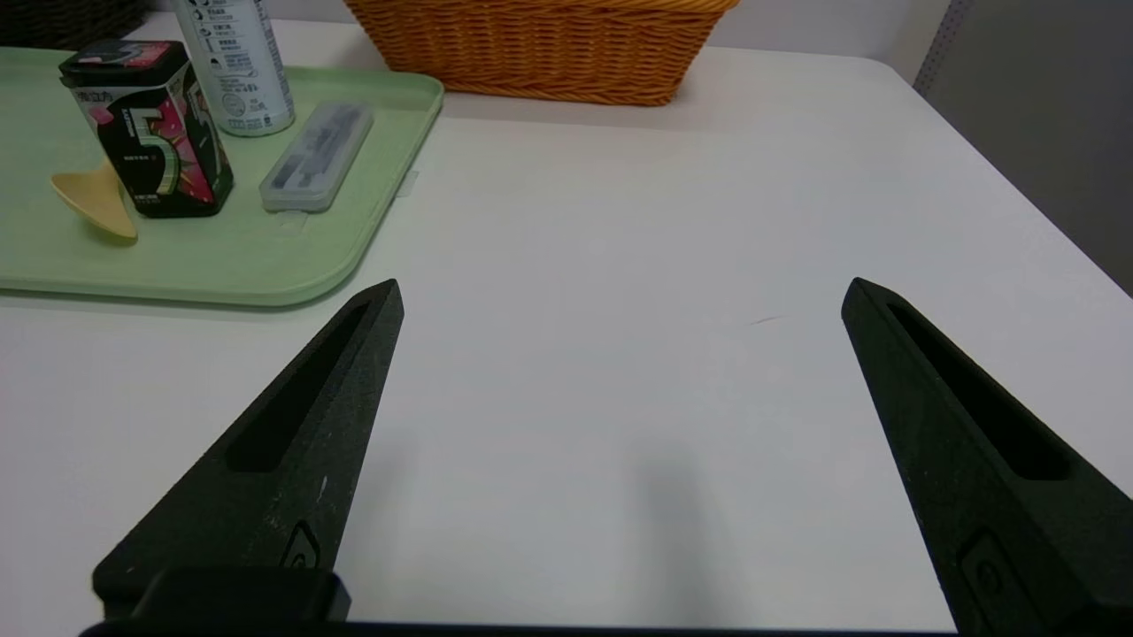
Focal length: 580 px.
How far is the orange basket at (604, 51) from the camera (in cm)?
43.3
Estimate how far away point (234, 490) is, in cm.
6.8
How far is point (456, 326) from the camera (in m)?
0.260
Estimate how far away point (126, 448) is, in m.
0.208
